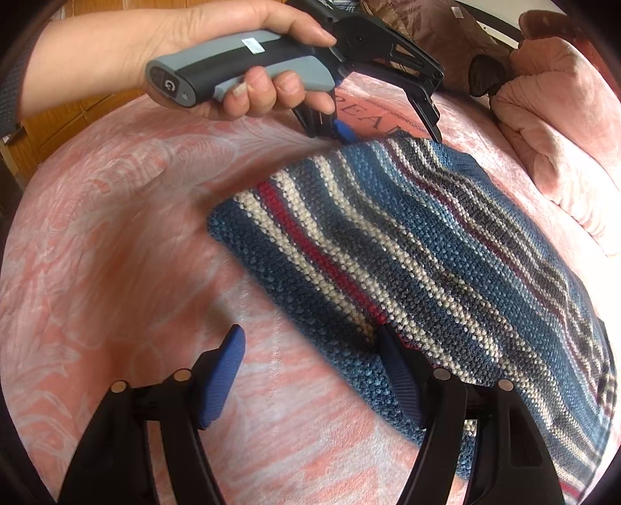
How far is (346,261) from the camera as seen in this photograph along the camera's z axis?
0.145 m

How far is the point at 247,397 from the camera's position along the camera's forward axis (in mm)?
113

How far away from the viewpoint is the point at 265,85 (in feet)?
0.355

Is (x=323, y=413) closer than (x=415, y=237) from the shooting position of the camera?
Yes

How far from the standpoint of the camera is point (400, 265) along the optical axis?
14.3 cm

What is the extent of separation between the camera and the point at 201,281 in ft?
0.485

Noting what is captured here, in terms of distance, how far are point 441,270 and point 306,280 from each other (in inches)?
3.48

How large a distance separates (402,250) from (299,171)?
90mm

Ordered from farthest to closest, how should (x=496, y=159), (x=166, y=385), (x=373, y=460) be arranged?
(x=496, y=159), (x=373, y=460), (x=166, y=385)

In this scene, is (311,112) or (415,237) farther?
(311,112)

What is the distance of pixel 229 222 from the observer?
0.148 metres

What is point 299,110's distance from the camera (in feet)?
0.657

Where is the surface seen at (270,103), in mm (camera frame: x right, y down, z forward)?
(-25, -100, 122)

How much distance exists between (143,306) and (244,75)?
16.4 centimetres

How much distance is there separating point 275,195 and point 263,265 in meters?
0.048

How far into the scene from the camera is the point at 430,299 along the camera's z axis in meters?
0.131

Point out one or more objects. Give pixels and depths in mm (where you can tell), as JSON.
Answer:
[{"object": "blanket", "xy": [117, 233], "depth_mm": 162}, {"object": "sweater", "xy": [408, 253], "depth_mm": 147}, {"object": "pink quilt", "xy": [555, 128]}]

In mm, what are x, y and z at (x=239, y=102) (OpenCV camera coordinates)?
(-41, -94, 110)
